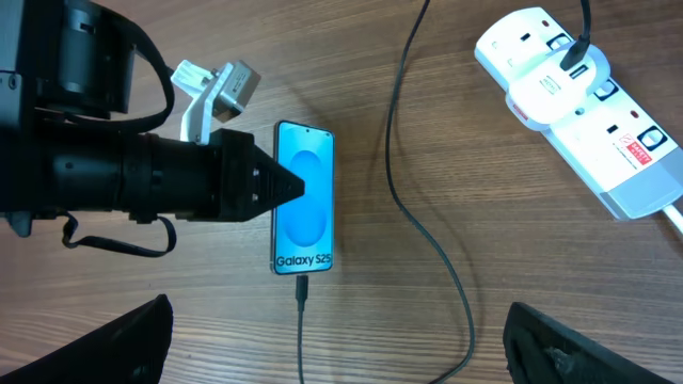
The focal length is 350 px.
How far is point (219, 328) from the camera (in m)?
0.416
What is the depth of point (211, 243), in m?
0.427
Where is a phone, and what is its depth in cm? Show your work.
Location: (302, 243)
Opposite edges: (302, 272), (303, 125)
Size in pixels = sqrt((303 - 302)^2 + (272 - 125)^2) = 147 px
True size: about 14.6 cm
Depth = focal length * true size / size in pixels = 350 * 14.6 / 147 = 34.8 cm
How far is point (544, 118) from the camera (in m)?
0.275
